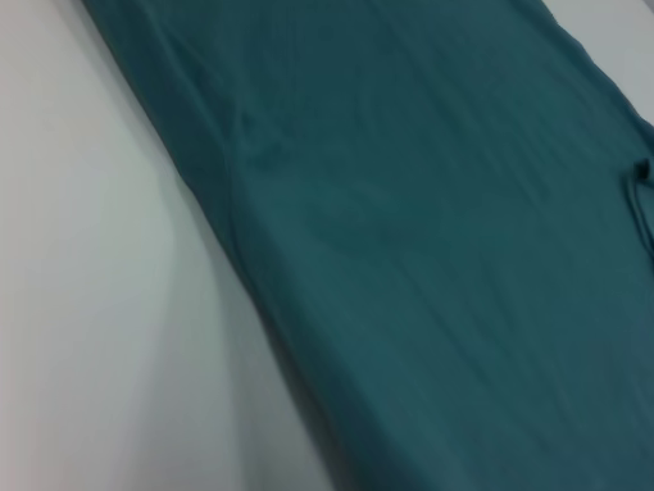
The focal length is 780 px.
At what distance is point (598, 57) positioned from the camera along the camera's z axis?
0.760 metres

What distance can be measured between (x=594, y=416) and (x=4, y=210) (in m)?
0.270

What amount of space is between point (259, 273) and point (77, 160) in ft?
0.256

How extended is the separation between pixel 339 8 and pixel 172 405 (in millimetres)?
317

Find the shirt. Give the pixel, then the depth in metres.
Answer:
(434, 224), 0.387 metres

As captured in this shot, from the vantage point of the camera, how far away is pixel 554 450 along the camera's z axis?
0.335 m

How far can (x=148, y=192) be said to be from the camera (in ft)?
0.954

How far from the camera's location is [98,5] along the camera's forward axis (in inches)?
13.35

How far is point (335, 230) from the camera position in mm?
338

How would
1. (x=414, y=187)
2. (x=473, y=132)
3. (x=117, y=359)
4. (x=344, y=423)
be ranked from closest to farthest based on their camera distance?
1. (x=117, y=359)
2. (x=344, y=423)
3. (x=414, y=187)
4. (x=473, y=132)

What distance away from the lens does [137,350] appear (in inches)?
9.75

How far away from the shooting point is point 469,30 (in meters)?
0.596

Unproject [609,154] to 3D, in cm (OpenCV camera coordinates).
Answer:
(20.7, -6.7, 58.8)

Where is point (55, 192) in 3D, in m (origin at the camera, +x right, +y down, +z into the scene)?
(-0.093, -0.018, 0.264)

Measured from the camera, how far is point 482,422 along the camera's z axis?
1.053 feet

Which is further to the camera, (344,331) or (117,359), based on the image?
(344,331)

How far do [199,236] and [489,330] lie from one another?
14.4 cm

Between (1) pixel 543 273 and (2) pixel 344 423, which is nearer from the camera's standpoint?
(2) pixel 344 423
